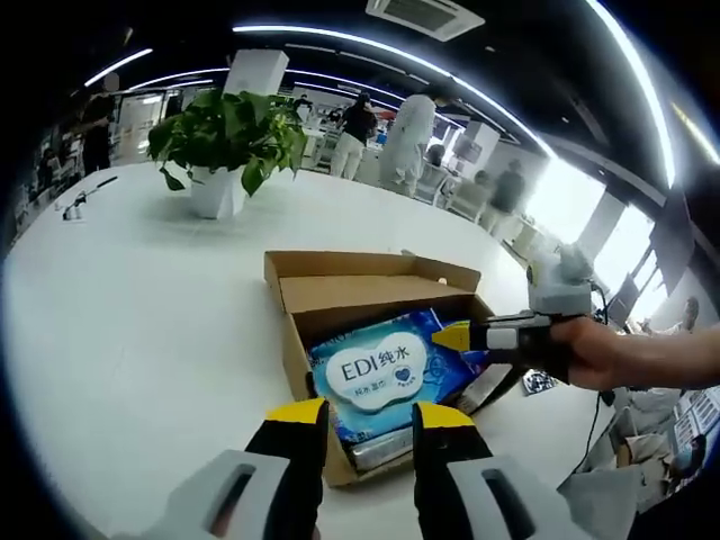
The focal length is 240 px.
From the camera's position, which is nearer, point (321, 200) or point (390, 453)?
point (390, 453)

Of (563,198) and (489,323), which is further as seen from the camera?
(563,198)

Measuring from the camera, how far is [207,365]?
217 millimetres

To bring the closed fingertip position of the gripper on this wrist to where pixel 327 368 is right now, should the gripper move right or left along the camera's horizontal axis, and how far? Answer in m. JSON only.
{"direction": "left", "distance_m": 0.041}

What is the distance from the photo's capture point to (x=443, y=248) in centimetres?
70.7

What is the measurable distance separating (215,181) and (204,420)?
425mm

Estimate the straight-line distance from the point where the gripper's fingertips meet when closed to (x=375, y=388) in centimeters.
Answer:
11.3

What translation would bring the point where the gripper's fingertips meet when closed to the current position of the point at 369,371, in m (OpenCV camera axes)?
(0.001, 0.032, 0.111)

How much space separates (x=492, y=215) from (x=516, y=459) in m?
3.453

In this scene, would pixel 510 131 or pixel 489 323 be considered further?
pixel 510 131

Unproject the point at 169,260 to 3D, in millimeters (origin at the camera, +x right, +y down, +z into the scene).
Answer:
(-350, -55, 297)

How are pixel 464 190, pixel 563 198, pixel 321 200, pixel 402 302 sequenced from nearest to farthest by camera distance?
1. pixel 402 302
2. pixel 321 200
3. pixel 464 190
4. pixel 563 198

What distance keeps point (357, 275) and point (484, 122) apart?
6.026 metres

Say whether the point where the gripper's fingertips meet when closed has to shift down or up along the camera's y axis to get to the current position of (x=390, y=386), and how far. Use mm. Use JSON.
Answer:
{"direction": "down", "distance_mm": 47}

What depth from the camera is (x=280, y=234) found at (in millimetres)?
464

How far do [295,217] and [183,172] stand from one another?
1.700 ft

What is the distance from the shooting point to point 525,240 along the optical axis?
383.9cm

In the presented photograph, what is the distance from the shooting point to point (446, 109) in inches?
178.11

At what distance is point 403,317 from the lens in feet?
0.920

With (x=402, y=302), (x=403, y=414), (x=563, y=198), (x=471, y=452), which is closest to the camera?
(x=471, y=452)

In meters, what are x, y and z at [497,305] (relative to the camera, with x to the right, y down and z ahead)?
(0.331, 0.034, 0.557)

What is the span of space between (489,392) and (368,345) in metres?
0.157

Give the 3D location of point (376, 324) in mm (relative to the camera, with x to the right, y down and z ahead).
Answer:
(6, 37, 271)

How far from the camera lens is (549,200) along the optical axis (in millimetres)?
3602

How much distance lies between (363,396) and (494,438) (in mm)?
218

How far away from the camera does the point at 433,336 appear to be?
0.850ft

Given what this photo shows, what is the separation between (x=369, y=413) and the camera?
0.215 metres
